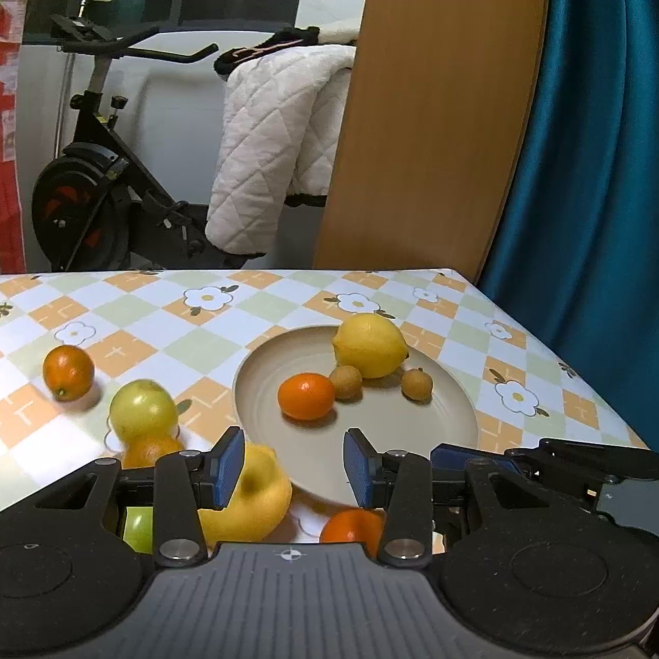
[request] How far should the jaws open to grab the big yellow fruit at (367, 343)?
[reply] 61 mm
[request] open gripper how much for the orange at (305, 396)?
[reply] 42 mm
[request] Can you tell me whether the beige plate at (310, 451) or the exercise bike at (97, 206) is closer to the camera?
[reply] the beige plate
